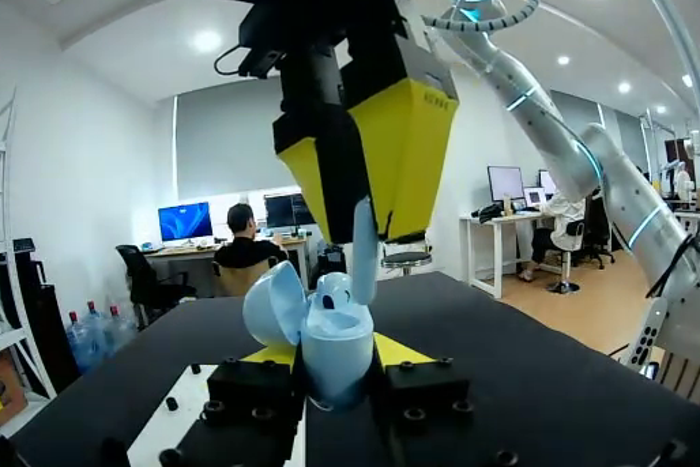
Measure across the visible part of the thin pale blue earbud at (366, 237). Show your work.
Real span: about 3.1 cm
Edges: (361, 304), (369, 198)
Apparent span = sqrt((369 - 361)^2 + (304 - 198)^2) = 106 px
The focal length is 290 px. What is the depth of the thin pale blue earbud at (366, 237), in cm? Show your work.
Distance from the camera = focal length * real span / apparent span = 290 * 3.1 / 106 = 8.5 cm
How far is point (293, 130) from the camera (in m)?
0.094
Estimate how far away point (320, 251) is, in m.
2.647
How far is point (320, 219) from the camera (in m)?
0.092
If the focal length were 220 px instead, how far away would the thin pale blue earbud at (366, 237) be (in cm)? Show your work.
Distance from the camera = focal length * real span / apparent span = 220 * 3.1 / 106 = 6.4 cm
